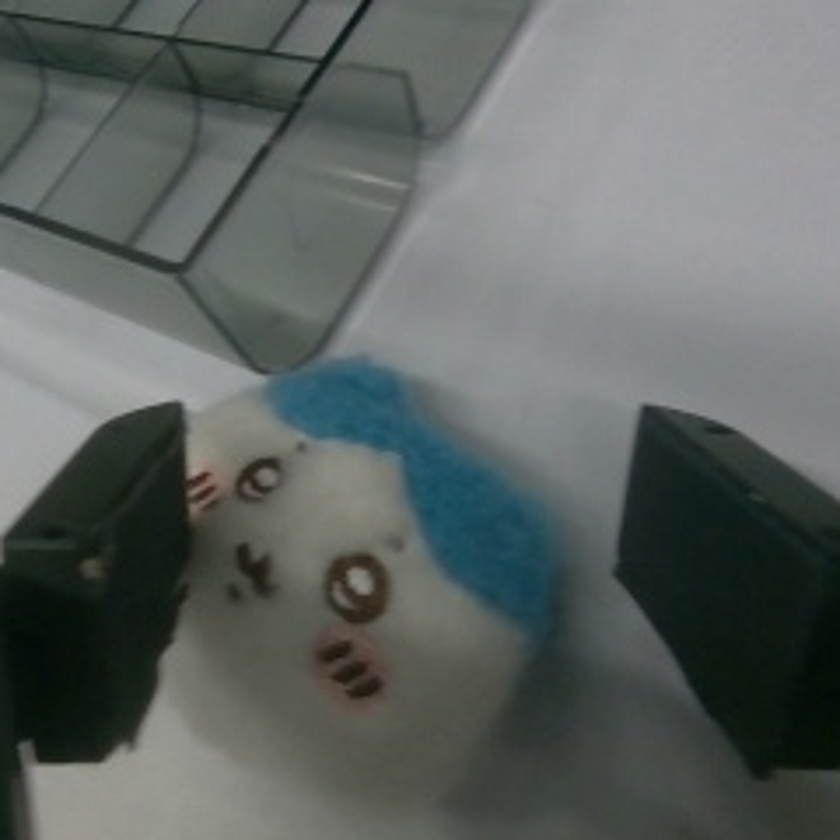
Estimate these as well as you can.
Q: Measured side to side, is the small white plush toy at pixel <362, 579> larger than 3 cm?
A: Yes.
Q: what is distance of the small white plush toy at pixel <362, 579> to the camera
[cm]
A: 9.5 cm.
